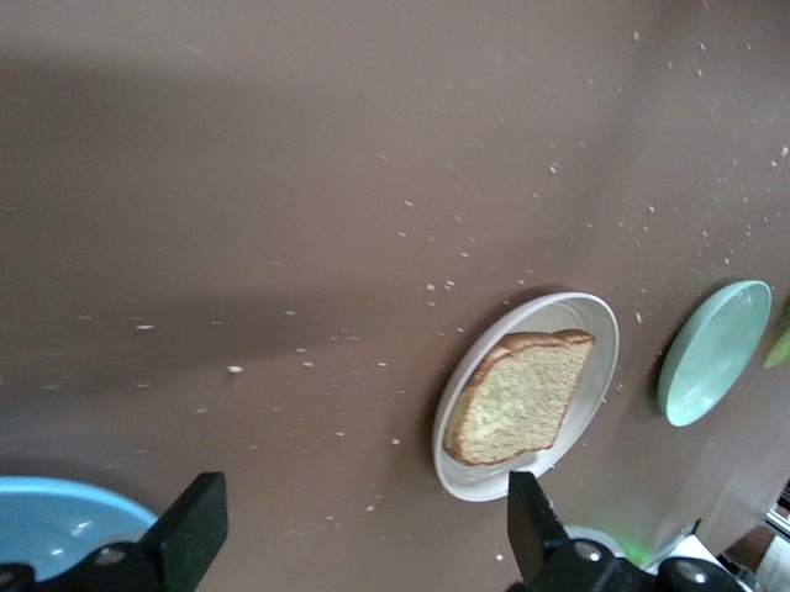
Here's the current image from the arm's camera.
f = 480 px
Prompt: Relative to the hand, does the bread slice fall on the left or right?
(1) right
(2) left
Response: 1

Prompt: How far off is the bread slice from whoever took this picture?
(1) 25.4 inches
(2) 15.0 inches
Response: 2

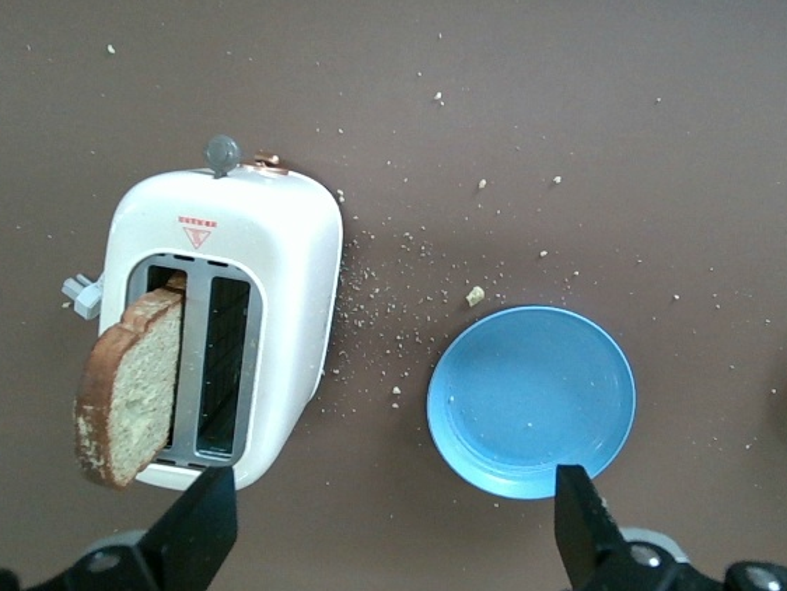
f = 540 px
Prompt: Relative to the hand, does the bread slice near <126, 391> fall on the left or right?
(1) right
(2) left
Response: 2

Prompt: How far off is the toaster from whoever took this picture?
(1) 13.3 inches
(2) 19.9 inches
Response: 1

